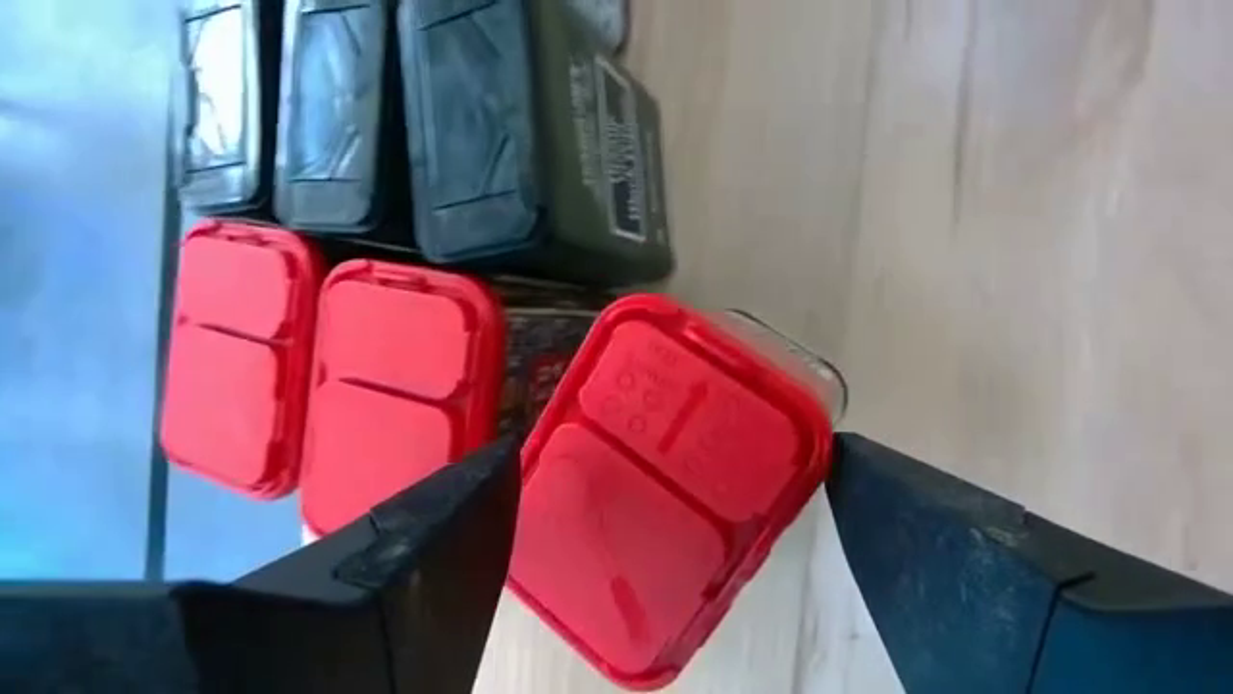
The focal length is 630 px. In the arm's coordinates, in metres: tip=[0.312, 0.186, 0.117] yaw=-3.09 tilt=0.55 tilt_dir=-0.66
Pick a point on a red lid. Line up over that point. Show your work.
Red lid: at (578, 413)
Spot straight below the gripper: (678, 460)
Error right in the picture ≈ -0.013 m
Error up in the picture ≈ 0.009 m
Picture right, in the arm's axes = (cos(yaw), sin(yaw)) = (cos(-3.09), sin(-3.09)) = (-0.999, -0.052)
Picture up, in the arm's axes = (-sin(yaw), cos(yaw)) = (0.052, -0.999)
Move = error right × picture right + error up × picture up = -0.013 × (-0.999, -0.052) + 0.009 × (0.052, -0.999) = (0.013, -0.008) m
Goal = tip + move = (0.312, 0.186) + (0.013, -0.008) = (0.325, 0.178) m
Distance to move = √(0.013² + (-0.008)²) = 0.015 m
Lined up before moving (within 0.02 m)? 0.015 < 0.02, so yes
